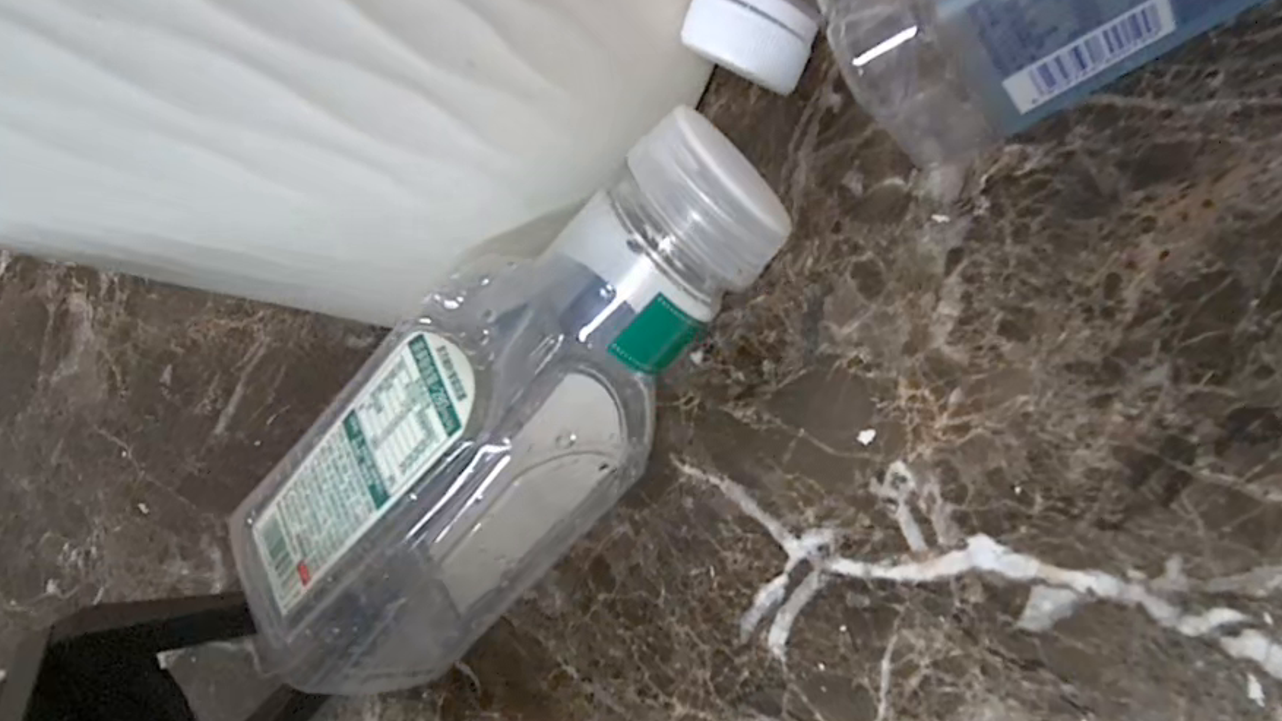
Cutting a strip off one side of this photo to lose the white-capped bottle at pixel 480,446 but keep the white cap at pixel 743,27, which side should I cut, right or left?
left
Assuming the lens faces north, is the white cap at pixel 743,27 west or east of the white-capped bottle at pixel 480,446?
east
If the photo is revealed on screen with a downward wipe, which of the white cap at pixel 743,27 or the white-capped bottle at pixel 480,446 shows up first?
the white cap
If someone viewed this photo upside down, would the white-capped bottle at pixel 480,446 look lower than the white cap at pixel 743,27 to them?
no
